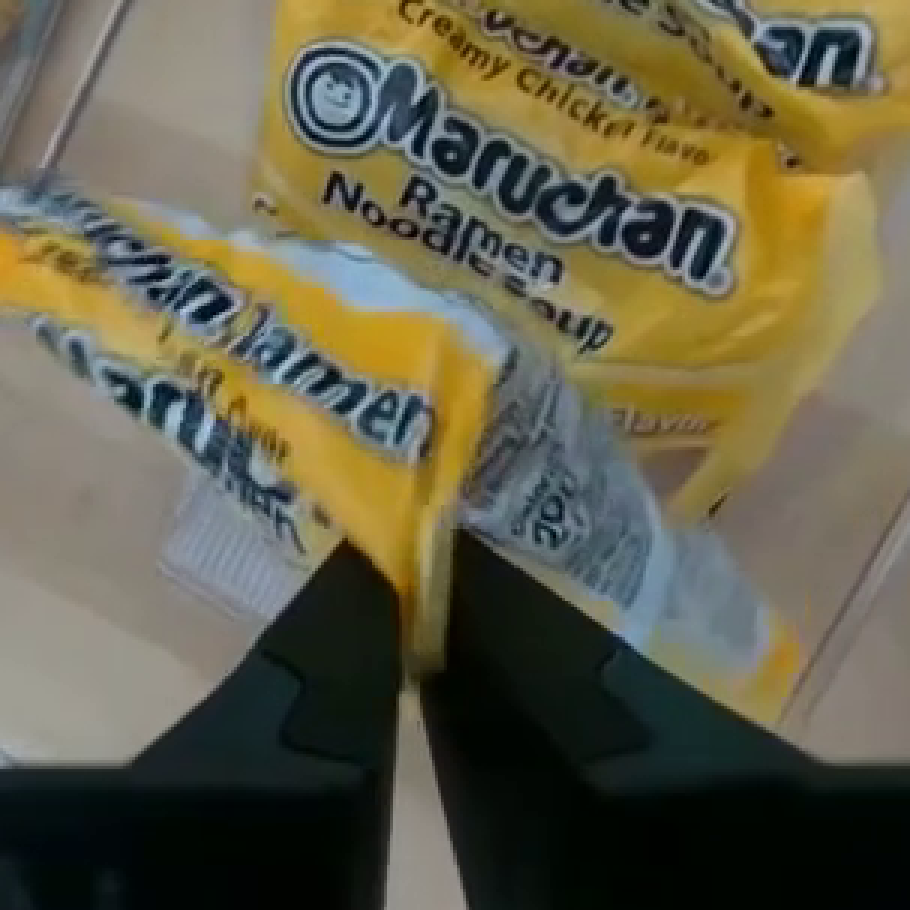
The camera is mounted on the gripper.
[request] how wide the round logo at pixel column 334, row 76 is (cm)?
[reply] 2 cm
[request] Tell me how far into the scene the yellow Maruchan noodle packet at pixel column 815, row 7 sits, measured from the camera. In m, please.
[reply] 0.16 m
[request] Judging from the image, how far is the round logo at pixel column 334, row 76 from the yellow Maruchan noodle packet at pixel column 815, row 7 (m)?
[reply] 0.08 m
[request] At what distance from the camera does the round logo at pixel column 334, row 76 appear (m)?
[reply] 0.18 m
